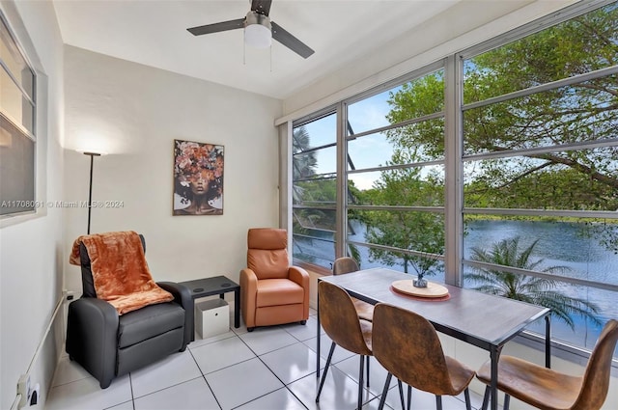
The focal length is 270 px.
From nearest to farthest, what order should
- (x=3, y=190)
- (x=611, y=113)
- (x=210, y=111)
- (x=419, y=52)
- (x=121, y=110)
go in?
(x=3, y=190)
(x=611, y=113)
(x=419, y=52)
(x=121, y=110)
(x=210, y=111)

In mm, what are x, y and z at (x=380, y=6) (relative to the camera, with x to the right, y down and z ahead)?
(587, -1624, 2240)

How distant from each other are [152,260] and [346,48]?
3.24 metres

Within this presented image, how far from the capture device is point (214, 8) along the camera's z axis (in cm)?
225

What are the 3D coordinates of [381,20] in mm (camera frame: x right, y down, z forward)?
(642, -1624, 2416)

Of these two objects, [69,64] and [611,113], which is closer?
[611,113]

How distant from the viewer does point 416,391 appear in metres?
2.11

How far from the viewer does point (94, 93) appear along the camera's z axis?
116 inches

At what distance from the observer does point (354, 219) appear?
3.20 metres

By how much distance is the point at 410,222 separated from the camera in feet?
8.57

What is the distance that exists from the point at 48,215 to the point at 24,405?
1.25m

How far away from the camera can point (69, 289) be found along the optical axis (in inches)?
111

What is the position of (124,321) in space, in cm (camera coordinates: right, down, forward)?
(-146, 92, 216)

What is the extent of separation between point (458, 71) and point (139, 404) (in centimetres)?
345

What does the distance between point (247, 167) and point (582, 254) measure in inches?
140

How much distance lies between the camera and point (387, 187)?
2822 millimetres

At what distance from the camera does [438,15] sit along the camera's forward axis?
90.9 inches

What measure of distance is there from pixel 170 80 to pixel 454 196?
3.43 meters

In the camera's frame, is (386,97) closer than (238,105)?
Yes

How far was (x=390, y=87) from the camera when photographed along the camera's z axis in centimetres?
279

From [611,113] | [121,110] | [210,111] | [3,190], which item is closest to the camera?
[3,190]

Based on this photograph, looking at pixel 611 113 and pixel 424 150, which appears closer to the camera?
pixel 611 113

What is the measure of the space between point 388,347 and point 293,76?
10.7ft
